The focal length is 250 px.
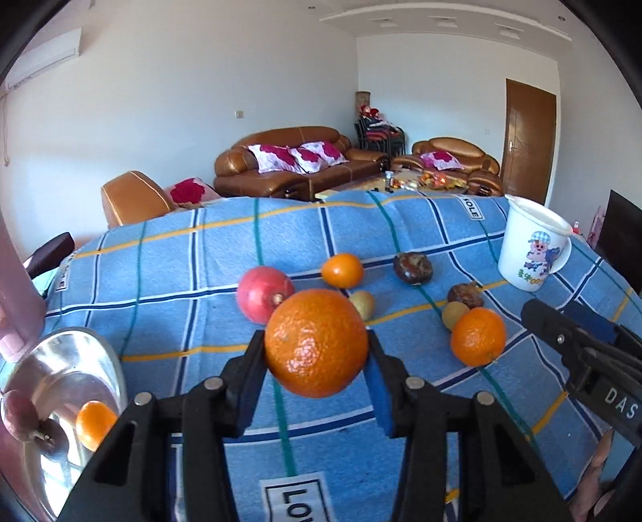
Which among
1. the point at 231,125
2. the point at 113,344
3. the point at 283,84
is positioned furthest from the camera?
the point at 283,84

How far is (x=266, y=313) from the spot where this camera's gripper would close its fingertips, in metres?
0.072

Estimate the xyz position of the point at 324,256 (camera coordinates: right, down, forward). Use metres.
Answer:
(0.011, -0.019, 0.266)

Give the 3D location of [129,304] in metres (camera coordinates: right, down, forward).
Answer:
(-0.213, 0.034, 0.224)

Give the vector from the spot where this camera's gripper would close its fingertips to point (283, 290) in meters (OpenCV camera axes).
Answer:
(-0.025, -0.022, 0.065)

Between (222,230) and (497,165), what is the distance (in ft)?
12.397

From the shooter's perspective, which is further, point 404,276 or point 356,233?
point 356,233

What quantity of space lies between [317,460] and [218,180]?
8.270 feet

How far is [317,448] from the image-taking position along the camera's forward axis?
12.0 centimetres

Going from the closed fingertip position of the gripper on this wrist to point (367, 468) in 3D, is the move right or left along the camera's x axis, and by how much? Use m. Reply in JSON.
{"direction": "right", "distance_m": 0.031}

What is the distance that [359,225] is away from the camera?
27.4cm

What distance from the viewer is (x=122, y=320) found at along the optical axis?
20.9cm

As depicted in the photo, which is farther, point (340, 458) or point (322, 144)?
point (322, 144)

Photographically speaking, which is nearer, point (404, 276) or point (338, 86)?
point (404, 276)

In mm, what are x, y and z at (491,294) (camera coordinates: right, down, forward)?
(199, 23, 223)

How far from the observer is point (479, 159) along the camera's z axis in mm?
2551

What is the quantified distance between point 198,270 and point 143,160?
2252 mm

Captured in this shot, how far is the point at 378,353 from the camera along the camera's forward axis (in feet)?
0.303

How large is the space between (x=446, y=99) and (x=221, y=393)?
4329 mm

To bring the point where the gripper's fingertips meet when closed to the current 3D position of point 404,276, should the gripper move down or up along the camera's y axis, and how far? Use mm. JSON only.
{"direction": "up", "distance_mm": 33}

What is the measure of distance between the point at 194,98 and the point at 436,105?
11.183 ft

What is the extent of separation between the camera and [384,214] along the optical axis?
0.939ft

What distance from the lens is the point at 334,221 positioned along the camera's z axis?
27.2cm

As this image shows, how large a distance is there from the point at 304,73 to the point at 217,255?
3586mm

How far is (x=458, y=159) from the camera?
104.84 inches

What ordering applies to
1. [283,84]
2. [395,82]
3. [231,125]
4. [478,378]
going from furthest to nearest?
[395,82], [283,84], [231,125], [478,378]

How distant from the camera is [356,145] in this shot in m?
3.702
